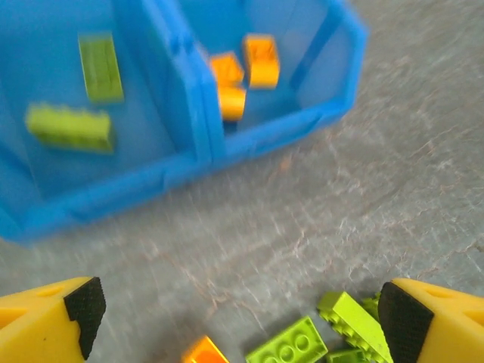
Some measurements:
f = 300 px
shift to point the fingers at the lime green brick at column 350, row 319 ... 8.9 centimeters to the right / 13.5 centimeters down.
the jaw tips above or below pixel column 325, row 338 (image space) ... Above.
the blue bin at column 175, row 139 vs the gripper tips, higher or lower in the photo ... Higher.
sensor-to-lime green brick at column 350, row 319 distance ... 24.2 centimeters.
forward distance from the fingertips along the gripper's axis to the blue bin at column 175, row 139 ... 19.8 centimeters.
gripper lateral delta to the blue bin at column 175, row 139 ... 6.3 centimeters to the left.
